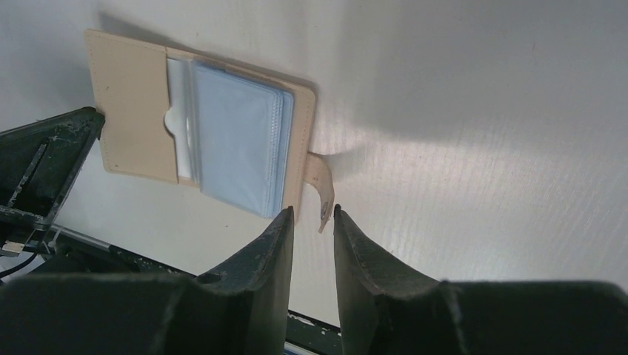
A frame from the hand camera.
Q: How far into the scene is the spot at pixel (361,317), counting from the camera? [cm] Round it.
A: 6 cm
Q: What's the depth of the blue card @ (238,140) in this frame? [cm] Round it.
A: 21 cm
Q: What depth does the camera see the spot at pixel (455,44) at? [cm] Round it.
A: 14 cm
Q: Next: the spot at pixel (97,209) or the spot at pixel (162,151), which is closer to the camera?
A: the spot at pixel (162,151)
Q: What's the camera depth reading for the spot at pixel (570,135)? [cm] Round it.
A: 14 cm
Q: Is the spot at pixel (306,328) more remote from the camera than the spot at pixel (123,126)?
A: yes
